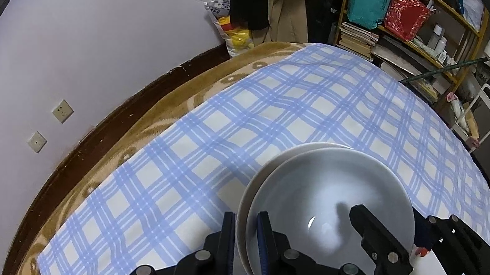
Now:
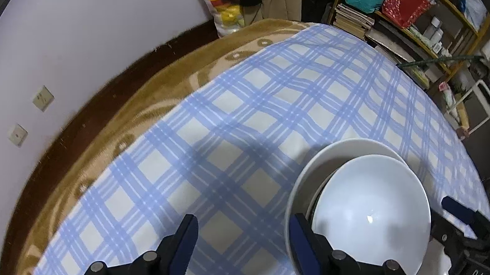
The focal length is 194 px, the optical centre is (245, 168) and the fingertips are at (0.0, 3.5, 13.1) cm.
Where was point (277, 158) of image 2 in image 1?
[251, 168]
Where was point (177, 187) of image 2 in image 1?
[165, 193]
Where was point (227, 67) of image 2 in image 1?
[220, 89]
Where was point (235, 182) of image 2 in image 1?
[211, 189]
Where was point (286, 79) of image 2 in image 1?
[272, 98]
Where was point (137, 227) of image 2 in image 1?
[129, 224]
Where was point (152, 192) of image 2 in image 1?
[145, 196]
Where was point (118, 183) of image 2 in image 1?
[119, 187]
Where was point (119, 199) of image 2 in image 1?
[117, 200]
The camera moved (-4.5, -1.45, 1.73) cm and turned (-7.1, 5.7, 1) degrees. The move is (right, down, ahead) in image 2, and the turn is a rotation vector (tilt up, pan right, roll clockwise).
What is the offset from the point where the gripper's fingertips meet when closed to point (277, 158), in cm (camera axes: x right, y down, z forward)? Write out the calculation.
Match in image 1: (251, 168)
Lens distortion: small
Corrected for the turn = (251, 168) rotated by (7.1, -5.7, -1) degrees = (231, 144)
Disparity in x = 231 − 277 = -46 px
Pixels from centre = 231 − 245 = -14 px
Depth = (focal length × move right − pixels from centre × move ahead) ÷ disparity = (194 × (-4.5) − (-14) × 1.73) ÷ (-46) = (-873 − (-24.22)) ÷ (-46) = -848.78 ÷ (-46) = 18.5 cm
Right of the camera = (x − centre x) × depth ÷ focal length = (277 − 245) × 18.5 ÷ 194 = 3.1 cm
Down from the camera = (y − centre y) × depth ÷ focal length = (158 − 168) × 18.5 ÷ 194 = -1.0 cm
Offset = (right, down, depth) − fingertips = (3.1, -1.0, 18.5) − (0.0, 3.5, 13.1) = (3.1, -4.5, 5.4) cm
Between the fingers? no
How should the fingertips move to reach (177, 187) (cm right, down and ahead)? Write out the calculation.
Match in image 1: (165, 193)
Lens distortion: too large to triangulate
Depth by eye ≈ 18.2 cm
Right of the camera ≈ -6.6 cm
Down from the camera ≈ 1.9 cm
Offset = (right, down, depth) − fingertips = (-6.6, 1.9, 18.2) − (0.0, 3.5, 13.1) = (-6.6, -1.6, 5.1) cm
Between the fingers? no
